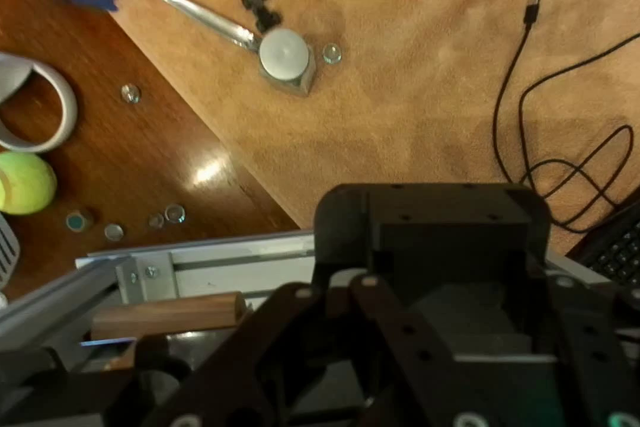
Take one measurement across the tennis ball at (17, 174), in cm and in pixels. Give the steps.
True size ≈ 6.3 cm
Edges: (17, 152), (17, 215)
Apparent size = 215 - 152 = 63 px
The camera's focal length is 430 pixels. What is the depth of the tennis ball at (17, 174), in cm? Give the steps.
Depth = focal length * true size / apparent size = 430 * 6.3 / 63 = 43.0 cm
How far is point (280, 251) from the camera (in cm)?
48.0
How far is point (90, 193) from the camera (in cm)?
49.3
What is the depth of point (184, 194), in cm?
50.0
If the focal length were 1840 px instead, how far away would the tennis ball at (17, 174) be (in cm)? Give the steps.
Depth = focal length * true size / apparent size = 1840 * 6.3 / 63 = 184.0 cm
